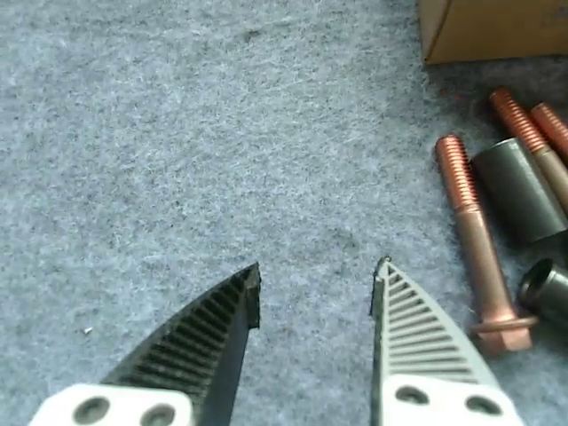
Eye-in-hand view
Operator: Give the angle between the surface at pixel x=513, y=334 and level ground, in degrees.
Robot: approx. 9 degrees
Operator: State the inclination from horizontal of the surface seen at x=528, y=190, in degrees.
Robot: approx. 5 degrees
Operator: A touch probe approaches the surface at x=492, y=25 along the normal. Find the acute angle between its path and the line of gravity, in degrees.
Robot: approx. 89 degrees
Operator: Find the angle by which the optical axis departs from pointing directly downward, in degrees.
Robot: approx. 15 degrees
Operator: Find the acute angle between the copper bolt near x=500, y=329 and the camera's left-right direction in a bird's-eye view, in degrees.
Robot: approx. 86 degrees
